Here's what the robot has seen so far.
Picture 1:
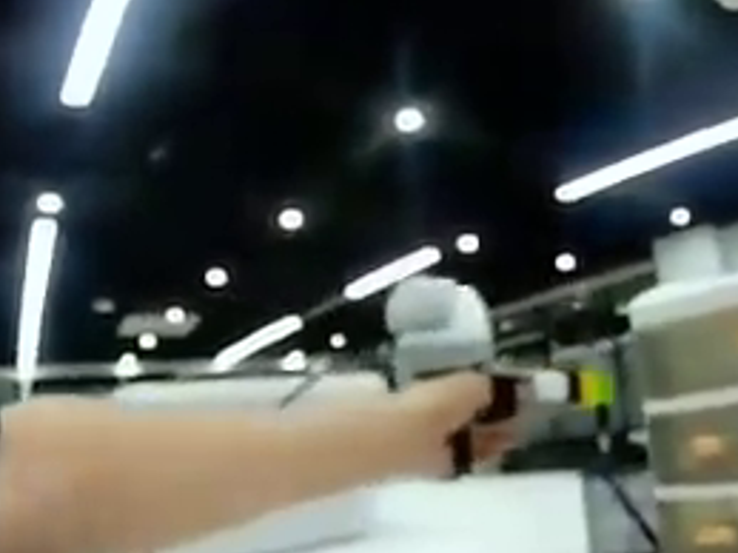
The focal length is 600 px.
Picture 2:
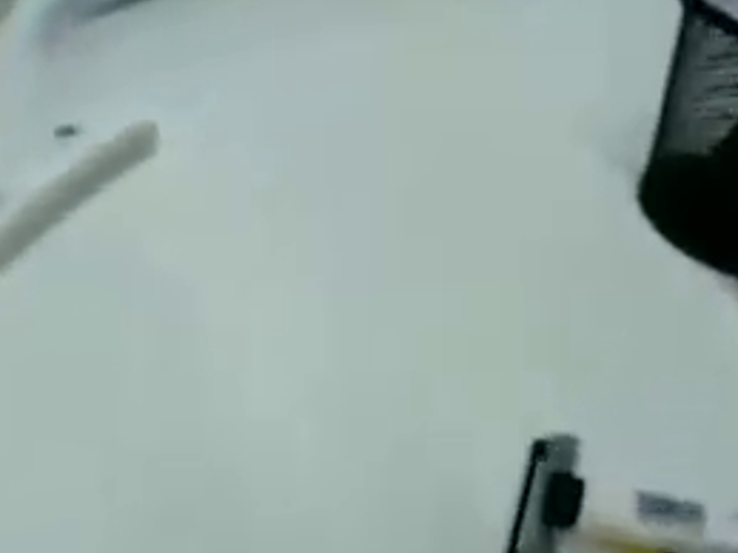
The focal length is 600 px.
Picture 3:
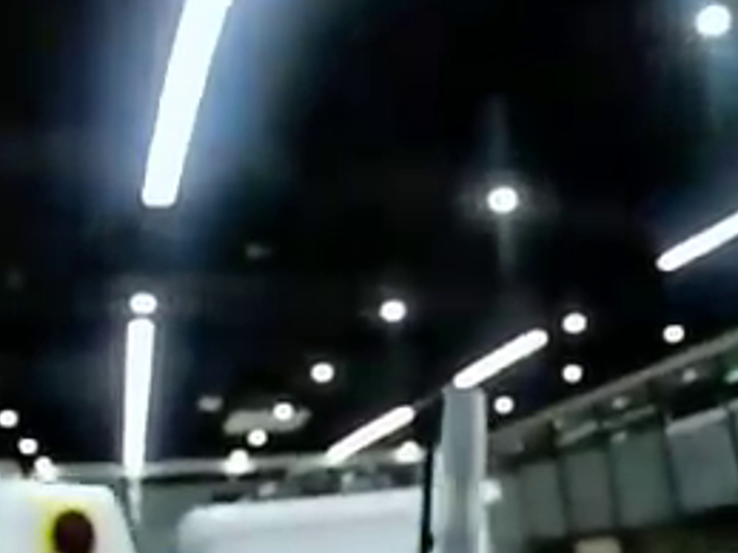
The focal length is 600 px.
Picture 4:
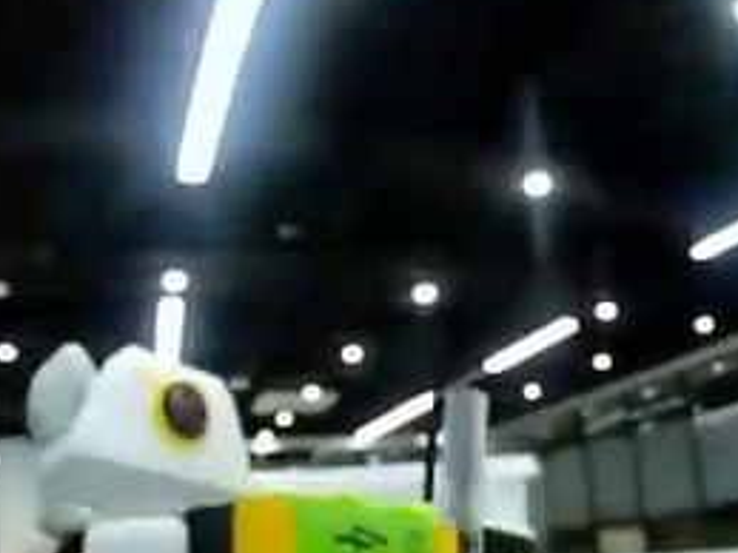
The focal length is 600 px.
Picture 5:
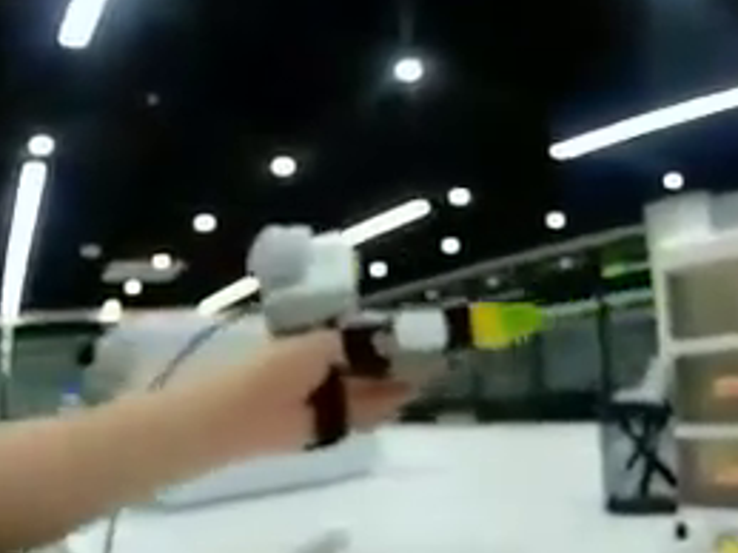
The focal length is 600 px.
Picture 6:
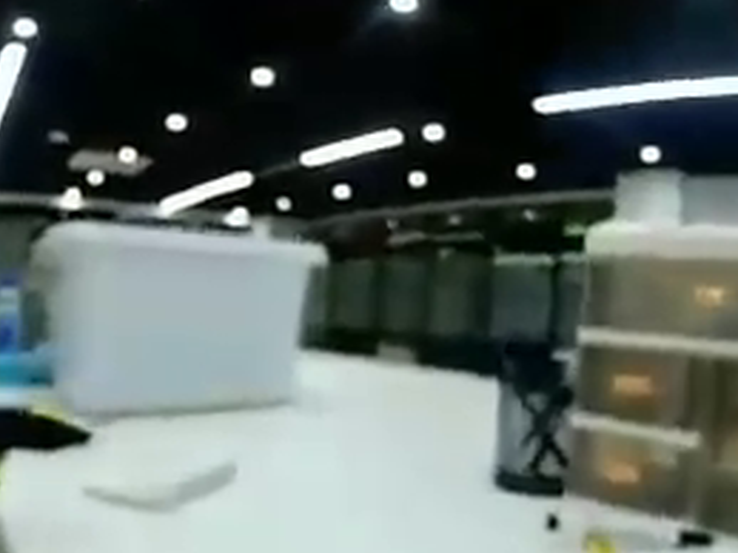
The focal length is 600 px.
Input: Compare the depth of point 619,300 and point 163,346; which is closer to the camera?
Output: Point 619,300
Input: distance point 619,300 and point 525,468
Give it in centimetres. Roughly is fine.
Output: 17 centimeters
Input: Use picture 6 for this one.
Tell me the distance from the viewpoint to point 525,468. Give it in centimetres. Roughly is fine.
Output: 49 centimeters
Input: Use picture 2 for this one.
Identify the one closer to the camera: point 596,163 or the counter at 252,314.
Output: The counter at 252,314
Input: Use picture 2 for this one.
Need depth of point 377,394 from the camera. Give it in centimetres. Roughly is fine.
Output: 18 centimeters
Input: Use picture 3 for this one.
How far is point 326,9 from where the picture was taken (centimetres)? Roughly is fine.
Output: 230 centimeters
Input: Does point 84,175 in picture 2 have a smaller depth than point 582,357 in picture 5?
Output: Yep
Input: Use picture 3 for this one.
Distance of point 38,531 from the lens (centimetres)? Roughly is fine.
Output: 19 centimeters
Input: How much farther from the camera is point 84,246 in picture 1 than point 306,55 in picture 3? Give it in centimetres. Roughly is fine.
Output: 214 centimeters
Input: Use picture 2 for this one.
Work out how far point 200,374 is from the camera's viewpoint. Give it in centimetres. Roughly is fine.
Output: 19 centimeters
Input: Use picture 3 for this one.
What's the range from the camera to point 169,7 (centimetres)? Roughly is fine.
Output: 215 centimeters
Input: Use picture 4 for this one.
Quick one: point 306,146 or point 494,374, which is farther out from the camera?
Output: Point 494,374
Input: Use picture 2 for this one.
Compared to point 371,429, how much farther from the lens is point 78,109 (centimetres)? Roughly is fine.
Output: 19 centimeters
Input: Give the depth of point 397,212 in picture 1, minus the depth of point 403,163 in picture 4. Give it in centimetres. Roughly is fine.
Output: 143 centimeters
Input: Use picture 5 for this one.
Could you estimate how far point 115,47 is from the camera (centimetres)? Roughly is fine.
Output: 304 centimeters
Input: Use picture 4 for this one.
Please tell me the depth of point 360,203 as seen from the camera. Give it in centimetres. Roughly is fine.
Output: 366 centimeters
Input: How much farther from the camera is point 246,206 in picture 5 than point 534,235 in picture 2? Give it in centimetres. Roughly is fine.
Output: 508 centimeters
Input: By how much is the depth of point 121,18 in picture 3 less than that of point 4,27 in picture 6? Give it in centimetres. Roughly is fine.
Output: 122 centimeters
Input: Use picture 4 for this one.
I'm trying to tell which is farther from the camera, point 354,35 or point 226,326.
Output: Point 226,326
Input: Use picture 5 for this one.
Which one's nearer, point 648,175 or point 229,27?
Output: Point 229,27
